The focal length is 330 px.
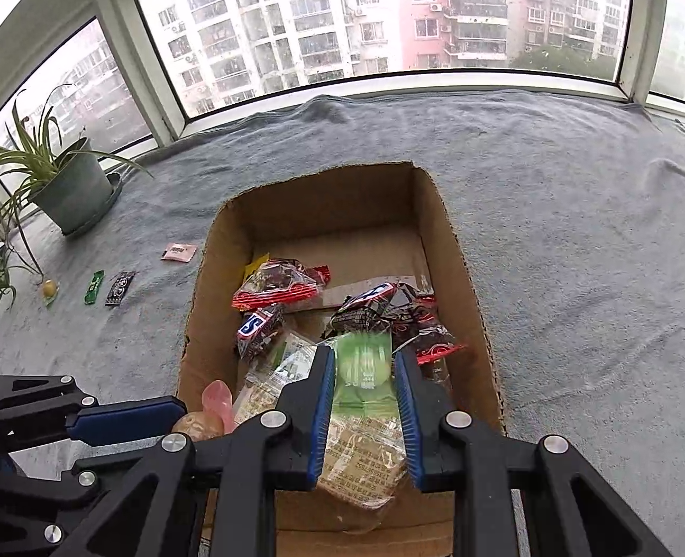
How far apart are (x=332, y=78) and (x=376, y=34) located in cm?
10.6

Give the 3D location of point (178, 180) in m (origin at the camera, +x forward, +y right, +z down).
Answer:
(0.426, -0.245, -0.144)

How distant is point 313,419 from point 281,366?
115 mm

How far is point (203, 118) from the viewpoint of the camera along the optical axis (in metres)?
0.50

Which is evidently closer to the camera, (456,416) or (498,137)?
(456,416)

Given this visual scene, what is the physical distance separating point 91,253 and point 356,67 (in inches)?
19.83

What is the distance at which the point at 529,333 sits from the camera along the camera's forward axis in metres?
0.21

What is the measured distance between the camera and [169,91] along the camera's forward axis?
1.442 feet

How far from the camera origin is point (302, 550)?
0.14m

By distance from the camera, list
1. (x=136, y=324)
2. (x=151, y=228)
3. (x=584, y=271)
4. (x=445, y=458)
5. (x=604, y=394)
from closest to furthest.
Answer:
(x=445, y=458) < (x=604, y=394) < (x=584, y=271) < (x=136, y=324) < (x=151, y=228)

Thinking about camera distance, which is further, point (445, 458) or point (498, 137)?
point (498, 137)

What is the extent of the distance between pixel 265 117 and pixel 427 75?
0.27 meters

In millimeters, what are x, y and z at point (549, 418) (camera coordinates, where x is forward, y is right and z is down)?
(173, 138, 95)

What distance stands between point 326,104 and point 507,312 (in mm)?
384

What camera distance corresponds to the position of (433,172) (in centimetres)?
32.7

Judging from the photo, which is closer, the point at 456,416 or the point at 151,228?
the point at 456,416

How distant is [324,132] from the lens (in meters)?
0.41

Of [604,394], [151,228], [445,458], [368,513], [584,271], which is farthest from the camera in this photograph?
[151,228]

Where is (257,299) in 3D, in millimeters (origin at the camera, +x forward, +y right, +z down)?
(202, -54, 13)

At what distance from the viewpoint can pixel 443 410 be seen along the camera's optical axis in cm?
8.4

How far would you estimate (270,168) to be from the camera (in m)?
0.39

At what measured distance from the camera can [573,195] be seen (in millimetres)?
276

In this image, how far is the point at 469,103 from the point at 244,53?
0.36 meters
